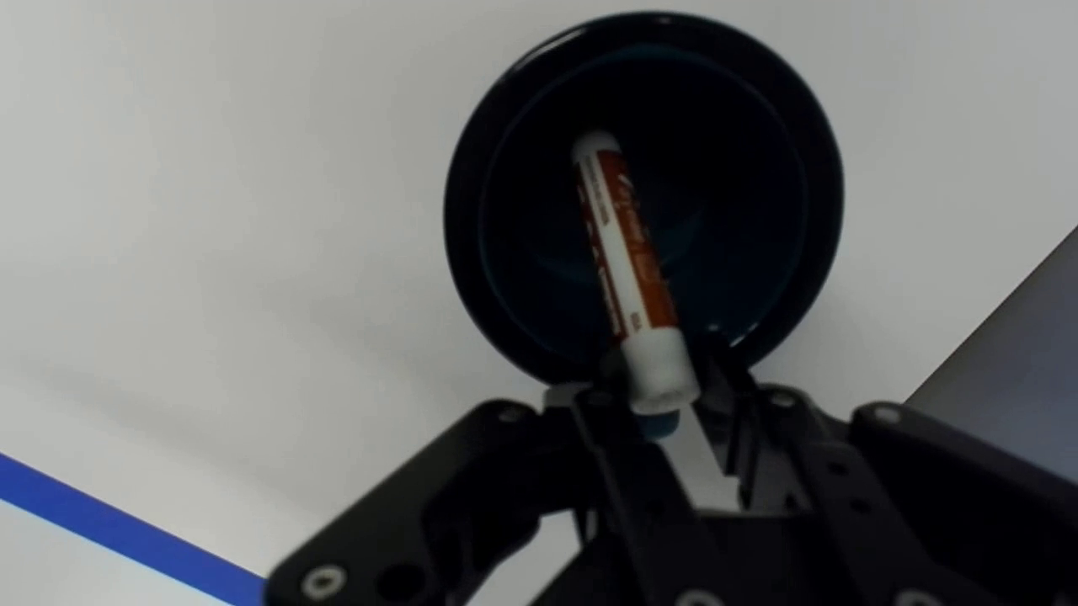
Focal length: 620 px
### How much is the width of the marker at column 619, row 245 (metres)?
Somewhere near 0.016 metres.

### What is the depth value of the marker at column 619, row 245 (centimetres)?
Looks like 17.1 centimetres.

